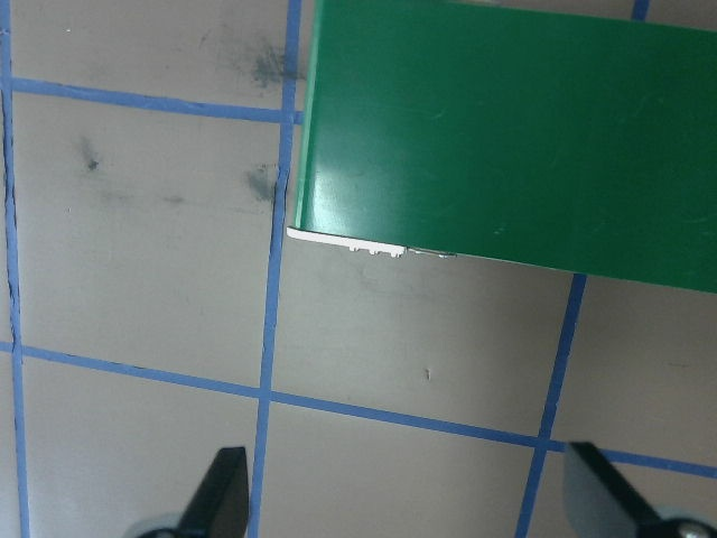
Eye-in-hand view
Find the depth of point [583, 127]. 30.8 cm
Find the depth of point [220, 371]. 45.9 cm
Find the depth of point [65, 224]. 45.0 cm
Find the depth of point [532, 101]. 30.9 cm
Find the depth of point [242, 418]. 46.7 cm
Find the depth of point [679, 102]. 29.8 cm
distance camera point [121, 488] 50.2 cm
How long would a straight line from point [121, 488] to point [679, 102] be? 56.0 cm
